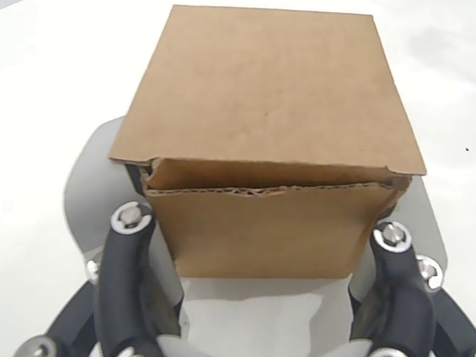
- How far away does the carton sit from the point where this was shot?
- 10.5 centimeters
- Jaw opening for the carton?
- 8.6 centimeters
